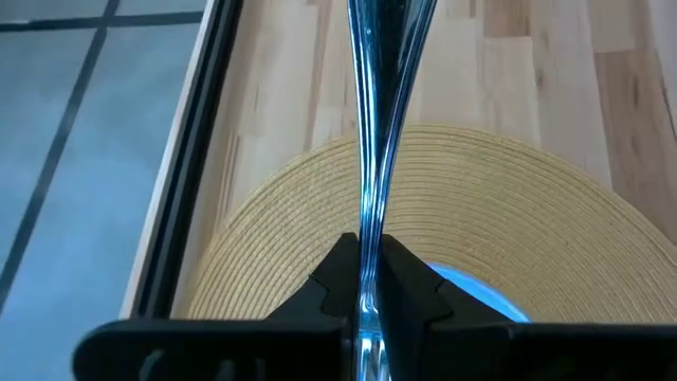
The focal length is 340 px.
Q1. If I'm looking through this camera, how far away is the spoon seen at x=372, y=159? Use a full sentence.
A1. The spoon seen at x=372, y=159 has a depth from the camera of 92 millimetres.

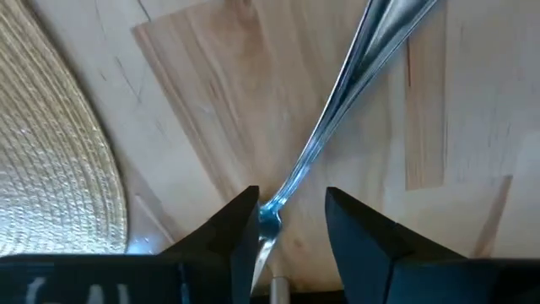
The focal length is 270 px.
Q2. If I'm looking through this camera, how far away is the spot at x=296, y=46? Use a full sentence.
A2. The spot at x=296, y=46 has a depth from the camera of 96 millimetres.

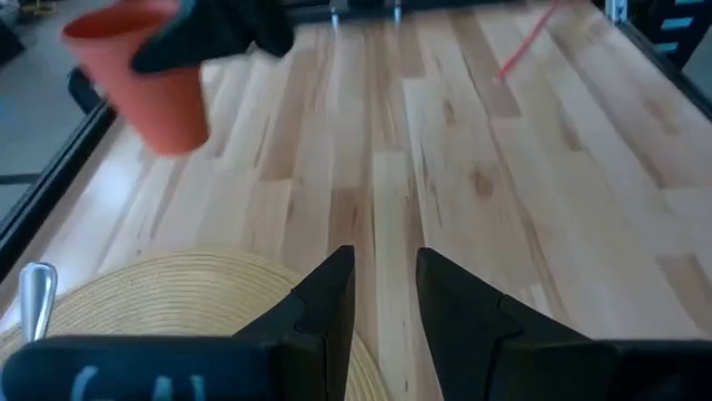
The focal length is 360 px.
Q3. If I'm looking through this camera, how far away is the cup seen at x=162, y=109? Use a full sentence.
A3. The cup seen at x=162, y=109 has a depth from the camera of 273 millimetres.

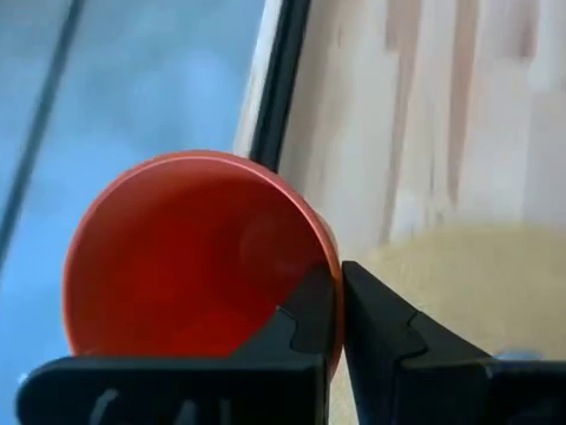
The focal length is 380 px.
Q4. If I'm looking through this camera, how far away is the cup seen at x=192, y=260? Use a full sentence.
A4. The cup seen at x=192, y=260 has a depth from the camera of 141 millimetres.

